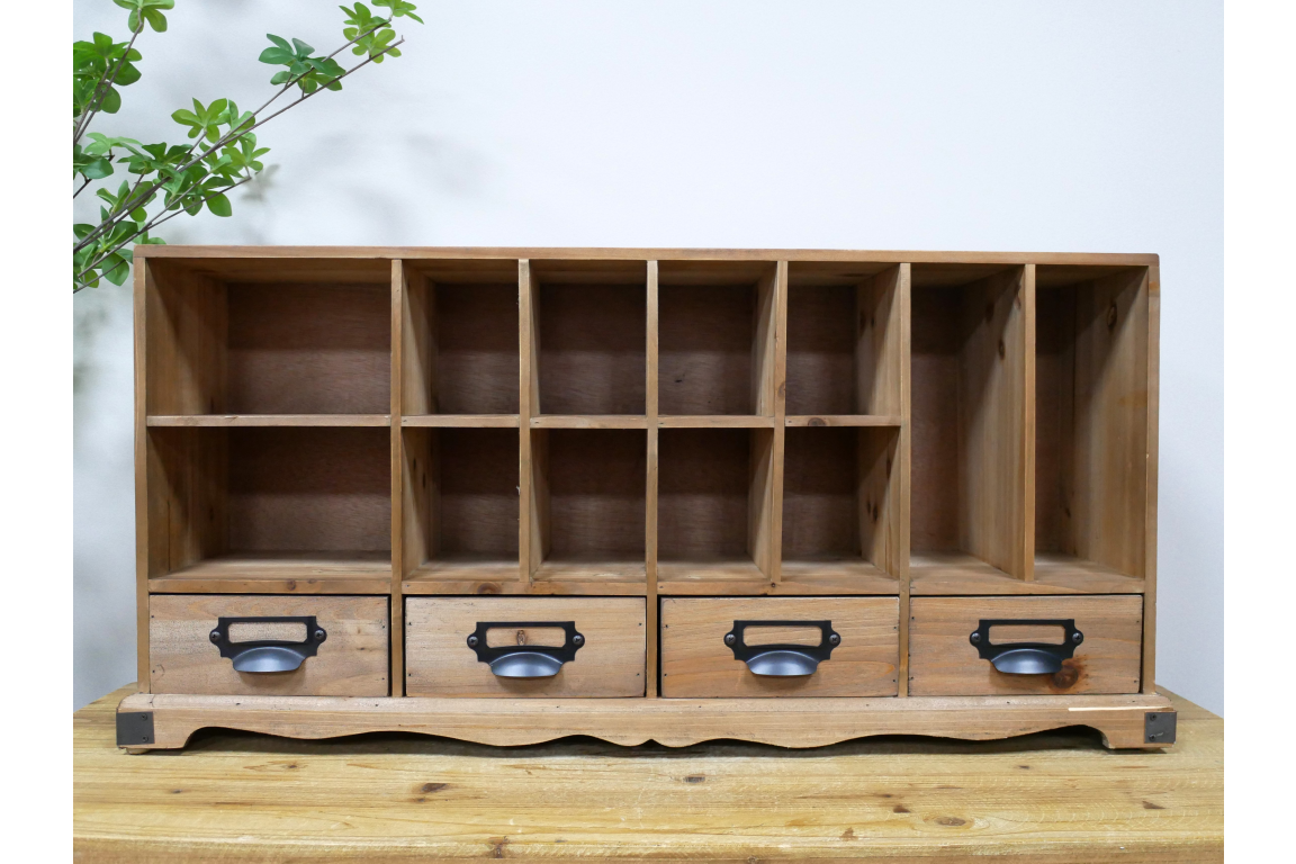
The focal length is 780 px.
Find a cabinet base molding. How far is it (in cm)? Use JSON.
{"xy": [646, 717], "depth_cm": 56.6}
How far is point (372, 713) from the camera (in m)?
0.565
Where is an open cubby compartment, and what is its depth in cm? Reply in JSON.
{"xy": [970, 428], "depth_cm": 67.2}
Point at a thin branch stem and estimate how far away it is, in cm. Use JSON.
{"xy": [228, 138], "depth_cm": 61.2}
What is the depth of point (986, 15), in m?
0.726
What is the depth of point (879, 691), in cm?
57.5
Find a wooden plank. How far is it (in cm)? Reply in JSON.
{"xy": [667, 253], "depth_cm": 57.2}
